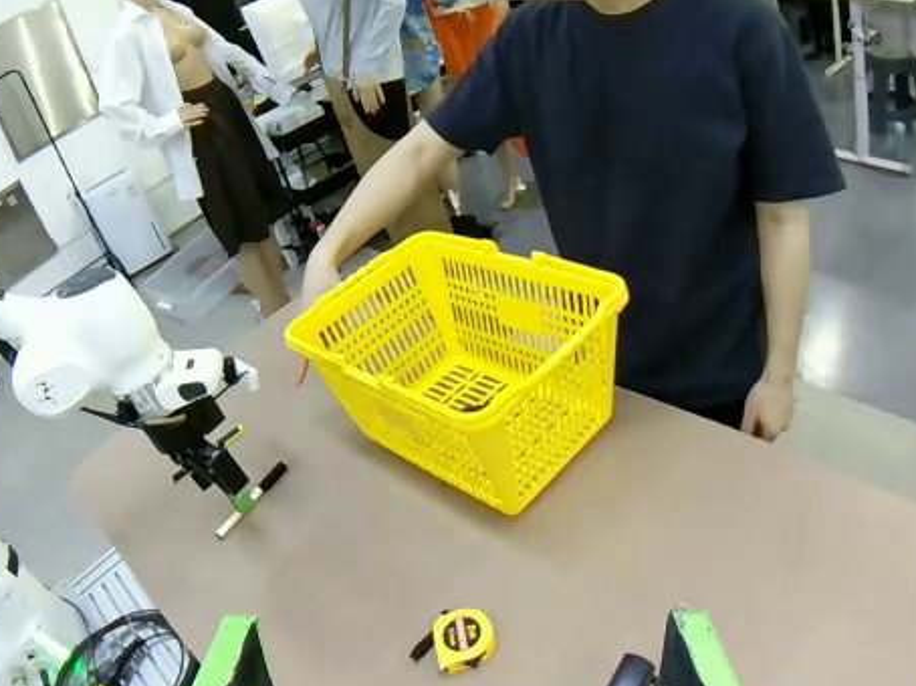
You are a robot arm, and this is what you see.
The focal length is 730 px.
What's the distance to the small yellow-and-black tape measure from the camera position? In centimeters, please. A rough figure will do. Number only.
68
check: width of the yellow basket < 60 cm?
yes
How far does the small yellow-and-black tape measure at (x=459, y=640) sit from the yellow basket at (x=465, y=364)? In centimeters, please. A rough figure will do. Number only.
45
